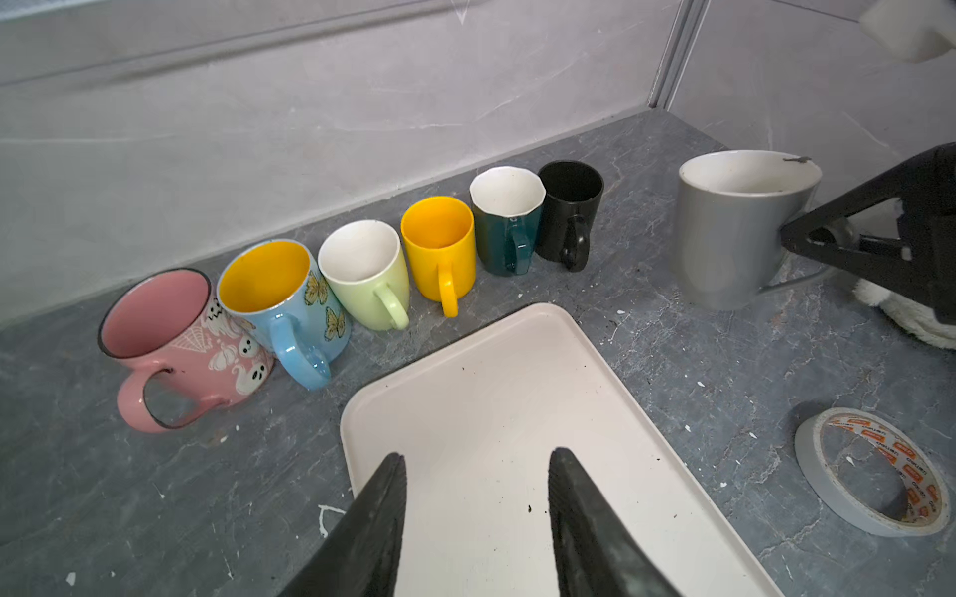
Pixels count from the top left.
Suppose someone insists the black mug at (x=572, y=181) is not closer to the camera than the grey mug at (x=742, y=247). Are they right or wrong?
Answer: right
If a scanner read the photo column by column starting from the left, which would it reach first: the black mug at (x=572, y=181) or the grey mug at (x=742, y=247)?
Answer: the black mug
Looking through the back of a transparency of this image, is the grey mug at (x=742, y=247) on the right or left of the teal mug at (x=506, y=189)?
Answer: left
